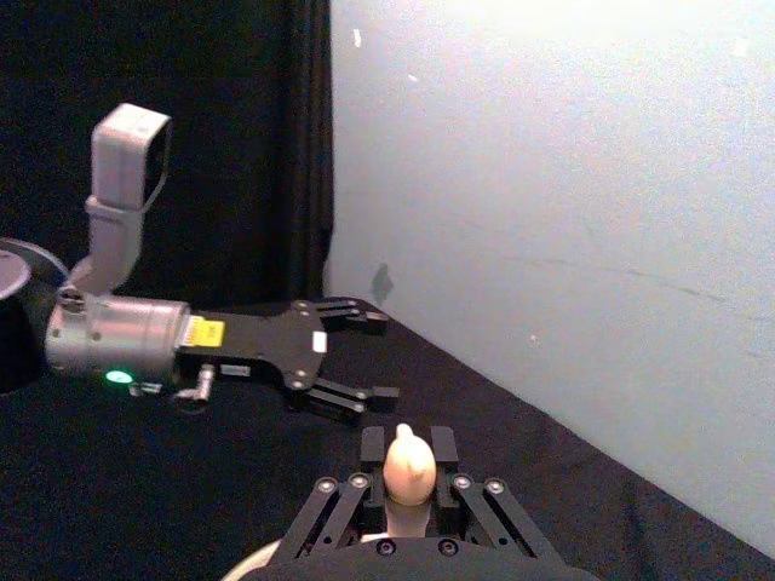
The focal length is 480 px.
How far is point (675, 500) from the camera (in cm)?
39.7
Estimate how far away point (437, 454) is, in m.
0.144
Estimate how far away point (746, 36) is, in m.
0.341
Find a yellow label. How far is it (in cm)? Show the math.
Position in the image: (202, 333)
Edges: (187, 330), (221, 337)
Apparent size = √((221 - 187)² + (337 - 330)²) = 35 px
Actual size ≈ 2.4 cm
Depth = focal length · actual size / apparent size = 480 · 2.4 / 35 = 32.9 cm
